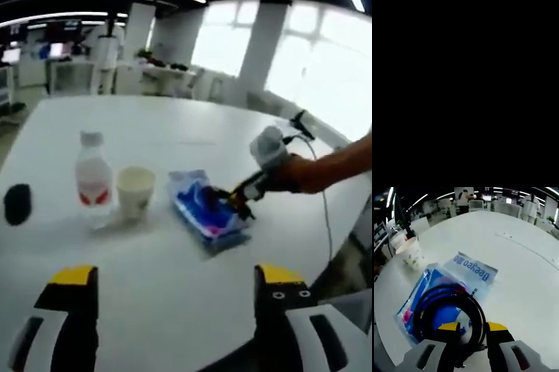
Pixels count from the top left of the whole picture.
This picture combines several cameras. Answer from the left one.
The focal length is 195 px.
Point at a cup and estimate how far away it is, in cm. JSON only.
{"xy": [135, 192], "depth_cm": 30.0}
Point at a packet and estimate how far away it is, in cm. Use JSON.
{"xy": [209, 211], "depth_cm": 37.8}
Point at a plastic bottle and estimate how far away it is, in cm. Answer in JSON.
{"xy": [94, 184], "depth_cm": 25.3}
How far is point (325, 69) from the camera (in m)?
1.689
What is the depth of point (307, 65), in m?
1.909
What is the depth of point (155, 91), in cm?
369.9
